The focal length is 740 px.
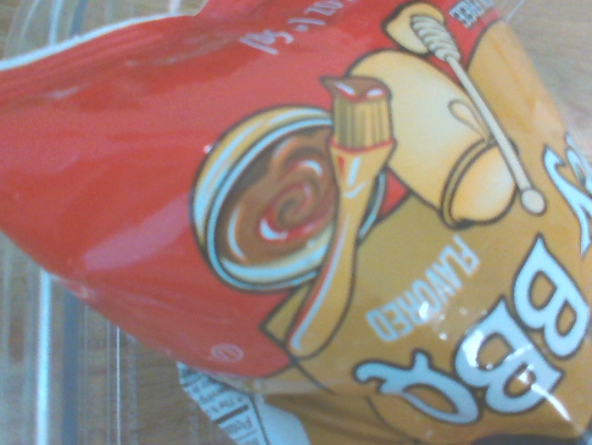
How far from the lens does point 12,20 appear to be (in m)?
0.215

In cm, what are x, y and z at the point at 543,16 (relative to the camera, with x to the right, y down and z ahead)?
(9.9, -8.2, 29.6)

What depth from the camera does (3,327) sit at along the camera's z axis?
18.2cm

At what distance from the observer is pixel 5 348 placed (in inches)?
7.09

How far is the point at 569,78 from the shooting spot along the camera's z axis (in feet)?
0.940

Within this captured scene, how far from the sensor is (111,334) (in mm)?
190

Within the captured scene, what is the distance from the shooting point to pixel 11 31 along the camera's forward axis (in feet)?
0.681

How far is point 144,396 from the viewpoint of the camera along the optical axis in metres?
0.187

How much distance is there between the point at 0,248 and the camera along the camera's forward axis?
189 millimetres

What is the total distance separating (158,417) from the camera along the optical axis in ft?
0.610
